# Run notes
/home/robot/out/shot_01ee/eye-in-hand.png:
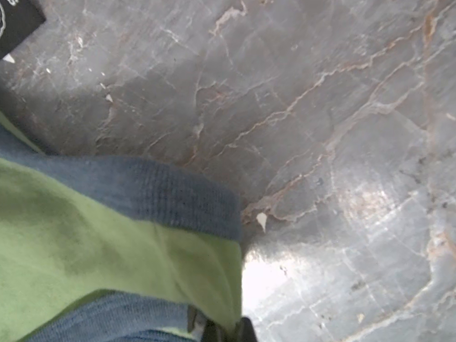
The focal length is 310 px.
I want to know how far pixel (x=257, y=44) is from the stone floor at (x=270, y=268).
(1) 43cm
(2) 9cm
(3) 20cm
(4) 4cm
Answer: 2
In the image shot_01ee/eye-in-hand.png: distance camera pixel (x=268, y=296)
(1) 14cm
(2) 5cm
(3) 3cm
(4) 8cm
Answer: 1
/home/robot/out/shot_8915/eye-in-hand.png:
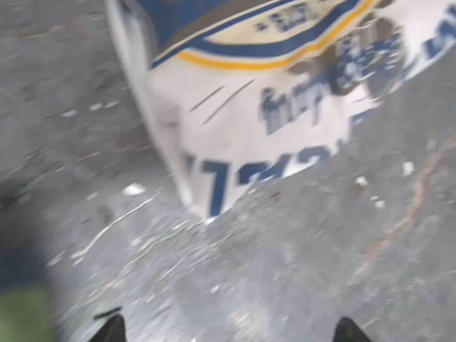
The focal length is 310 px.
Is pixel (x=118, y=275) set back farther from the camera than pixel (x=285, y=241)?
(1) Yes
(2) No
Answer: 2
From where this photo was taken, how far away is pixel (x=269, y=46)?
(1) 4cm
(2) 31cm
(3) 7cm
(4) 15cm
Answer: 4
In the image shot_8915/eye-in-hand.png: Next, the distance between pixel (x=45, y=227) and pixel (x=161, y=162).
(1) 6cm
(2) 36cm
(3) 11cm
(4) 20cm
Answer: 1
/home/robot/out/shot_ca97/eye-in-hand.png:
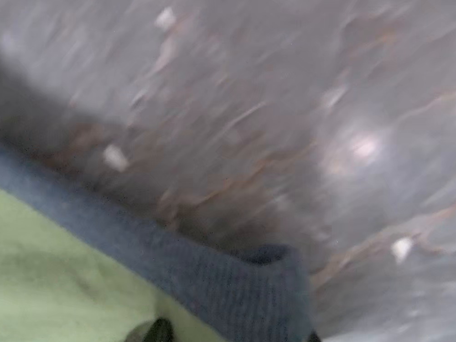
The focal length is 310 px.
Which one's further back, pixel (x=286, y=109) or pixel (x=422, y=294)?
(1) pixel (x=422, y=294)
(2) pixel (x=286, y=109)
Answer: 1
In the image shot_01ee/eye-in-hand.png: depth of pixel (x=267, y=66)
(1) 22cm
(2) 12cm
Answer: 2
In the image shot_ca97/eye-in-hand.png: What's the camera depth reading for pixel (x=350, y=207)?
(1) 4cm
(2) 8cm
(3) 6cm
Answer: 2
